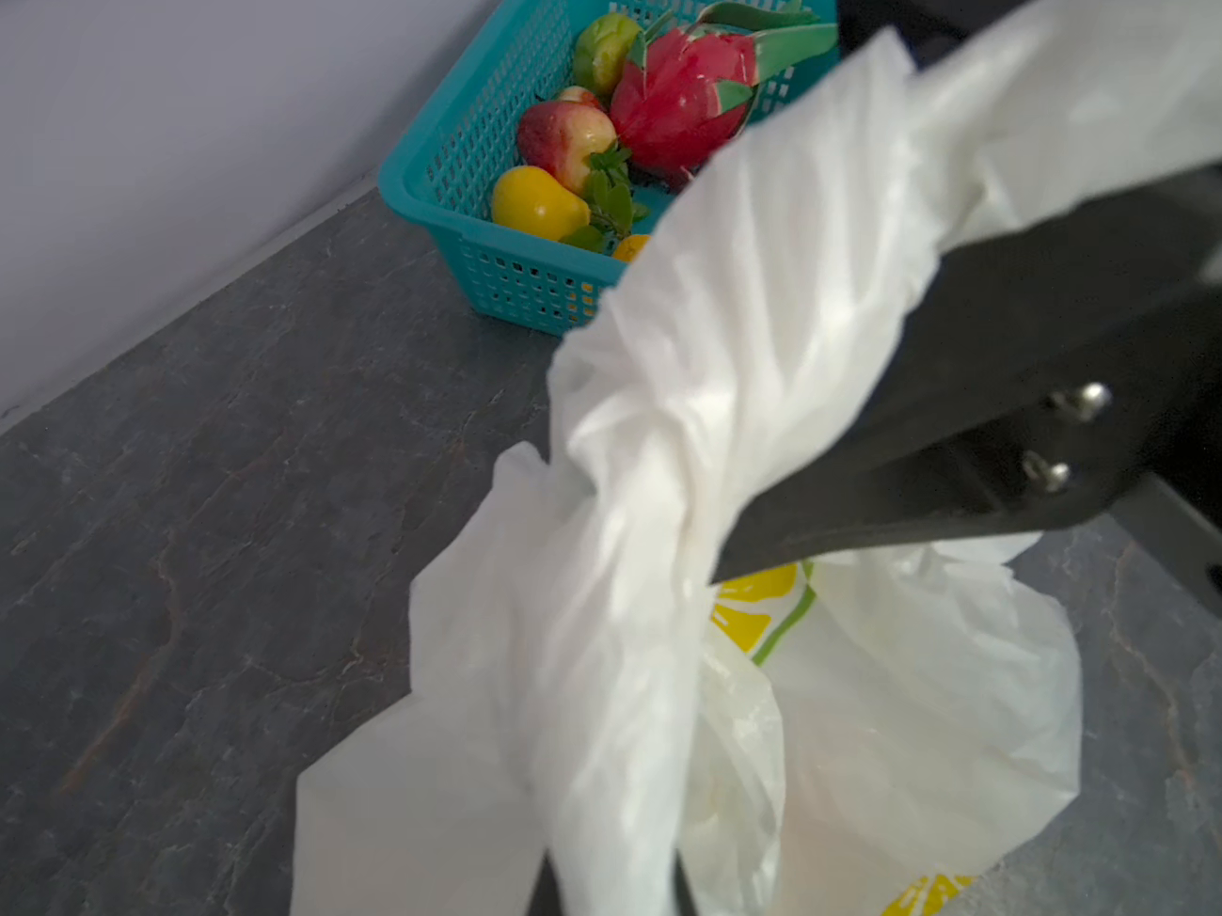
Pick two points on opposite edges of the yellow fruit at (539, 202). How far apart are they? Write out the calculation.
Actual span ~ 6.7 cm
Opposite edges: (493, 188), (590, 218)
Span in pixels = sqrt((590 - 493)**2 + (218 - 188)**2) = 102 px
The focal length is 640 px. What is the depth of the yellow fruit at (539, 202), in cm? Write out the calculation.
Distance from the camera = focal length * actual span / span in pixels = 640 * 6.7 / 102 = 42.0 cm
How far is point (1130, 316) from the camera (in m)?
0.061
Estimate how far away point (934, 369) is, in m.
0.071
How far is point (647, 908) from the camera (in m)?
0.066
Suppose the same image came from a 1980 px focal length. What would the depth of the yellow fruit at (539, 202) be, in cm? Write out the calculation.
Distance from the camera = focal length * actual span / span in pixels = 1980 * 6.7 / 102 = 130.1 cm
